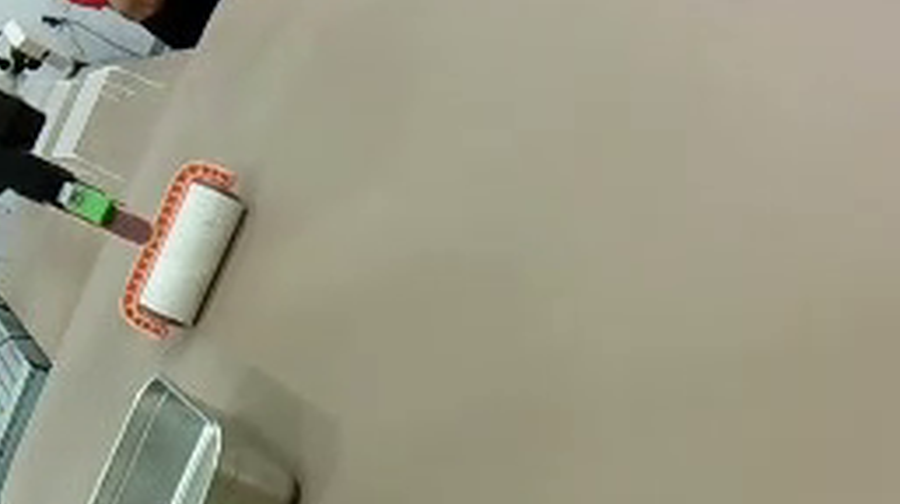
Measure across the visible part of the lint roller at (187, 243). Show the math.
Actual span ≈ 13.7 cm
Endpoints: (148, 333), (221, 167)
Apparent span = √((221 − 148)² + (333 − 167)²) = 181 px
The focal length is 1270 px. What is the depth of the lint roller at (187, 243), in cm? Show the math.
Depth = focal length × actual span ÷ apparent span = 1270 × 13.7 ÷ 181 = 96.1 cm
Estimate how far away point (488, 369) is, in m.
0.58
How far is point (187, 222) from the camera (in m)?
0.92
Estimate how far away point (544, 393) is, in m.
0.54
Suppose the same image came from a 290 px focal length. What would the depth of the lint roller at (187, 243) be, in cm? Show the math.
Depth = focal length × actual span ÷ apparent span = 290 × 13.7 ÷ 181 = 22.0 cm
